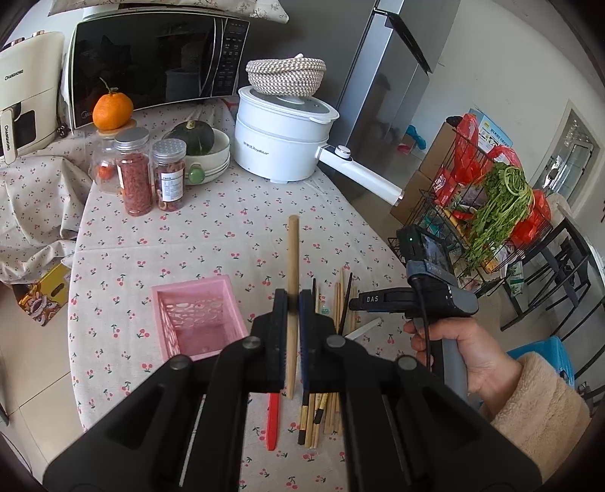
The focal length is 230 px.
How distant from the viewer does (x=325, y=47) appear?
501 millimetres

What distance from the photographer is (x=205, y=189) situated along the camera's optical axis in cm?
44.2

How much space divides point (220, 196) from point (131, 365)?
341 millimetres

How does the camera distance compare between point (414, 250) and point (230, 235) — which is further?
point (230, 235)

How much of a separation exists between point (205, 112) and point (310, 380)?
71.7 centimetres

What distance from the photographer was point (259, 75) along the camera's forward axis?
1.316 ft

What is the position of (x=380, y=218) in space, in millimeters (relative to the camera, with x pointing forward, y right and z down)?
(1131, 454, -98)

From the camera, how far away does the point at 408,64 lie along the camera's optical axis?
58.0 centimetres

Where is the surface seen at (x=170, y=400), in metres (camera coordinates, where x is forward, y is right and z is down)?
(0.050, -0.036, 0.048)

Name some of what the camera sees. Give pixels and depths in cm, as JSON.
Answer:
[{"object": "tablecloth", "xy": [212, 235], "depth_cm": 37.3}]

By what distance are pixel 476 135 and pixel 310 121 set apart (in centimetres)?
38.8

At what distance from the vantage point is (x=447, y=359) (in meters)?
0.167

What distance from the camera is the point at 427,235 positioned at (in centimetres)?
24.8

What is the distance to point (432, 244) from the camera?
0.240 m

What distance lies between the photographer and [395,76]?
22.34 inches

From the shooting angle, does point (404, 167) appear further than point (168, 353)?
Yes

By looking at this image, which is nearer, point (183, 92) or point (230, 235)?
point (230, 235)

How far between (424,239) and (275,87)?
0.395 m
